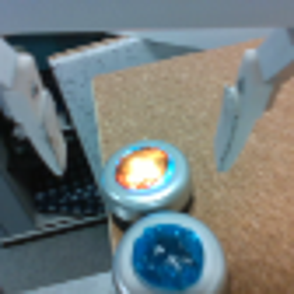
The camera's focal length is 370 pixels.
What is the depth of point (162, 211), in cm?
25.5
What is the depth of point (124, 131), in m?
0.366
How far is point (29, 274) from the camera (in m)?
1.659
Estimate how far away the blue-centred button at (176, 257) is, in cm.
21.5
